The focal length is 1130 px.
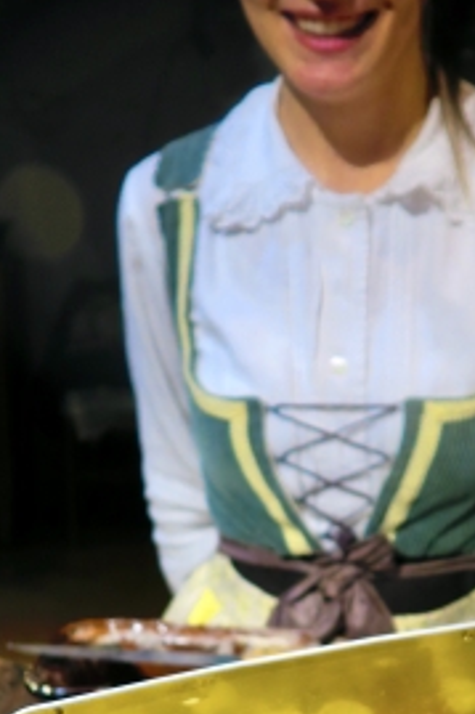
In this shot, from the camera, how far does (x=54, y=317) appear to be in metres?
1.28

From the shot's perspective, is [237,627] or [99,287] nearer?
[237,627]

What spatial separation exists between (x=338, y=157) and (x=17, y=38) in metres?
0.34

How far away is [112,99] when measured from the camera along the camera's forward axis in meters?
1.23

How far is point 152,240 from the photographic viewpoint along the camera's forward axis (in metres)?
1.19

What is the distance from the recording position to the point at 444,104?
1108 mm

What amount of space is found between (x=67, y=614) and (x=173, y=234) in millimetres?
469

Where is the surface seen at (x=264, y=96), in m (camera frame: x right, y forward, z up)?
(0.03, 1.18, 0.25)

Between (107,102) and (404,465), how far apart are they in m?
0.48

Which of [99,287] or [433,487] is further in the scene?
[99,287]

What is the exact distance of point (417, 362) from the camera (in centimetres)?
108

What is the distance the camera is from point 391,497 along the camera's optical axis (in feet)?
3.55

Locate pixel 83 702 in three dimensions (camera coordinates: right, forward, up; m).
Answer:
(-0.07, 0.50, -0.15)

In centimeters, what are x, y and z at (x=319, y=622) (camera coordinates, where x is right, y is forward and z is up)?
(8, 106, -25)

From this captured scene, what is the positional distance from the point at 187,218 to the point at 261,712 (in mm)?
699

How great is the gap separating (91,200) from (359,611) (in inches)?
20.5

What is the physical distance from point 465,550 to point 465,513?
0.04 m

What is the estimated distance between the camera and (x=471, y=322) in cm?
107

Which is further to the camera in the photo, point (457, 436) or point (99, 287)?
point (99, 287)

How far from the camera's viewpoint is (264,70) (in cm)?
121

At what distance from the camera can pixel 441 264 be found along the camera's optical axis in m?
1.07
